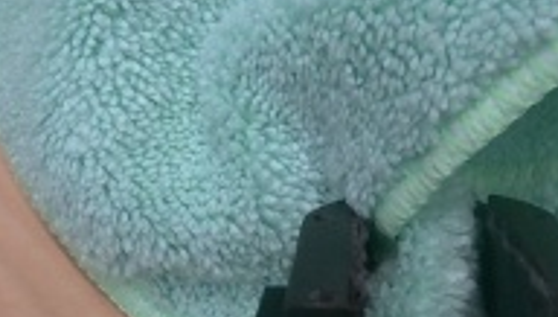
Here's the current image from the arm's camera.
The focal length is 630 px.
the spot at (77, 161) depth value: 11.3 centimetres.
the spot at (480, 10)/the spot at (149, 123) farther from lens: The spot at (149, 123).
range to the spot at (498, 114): 8.1 centimetres.
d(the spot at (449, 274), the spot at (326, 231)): 1.9 centimetres.
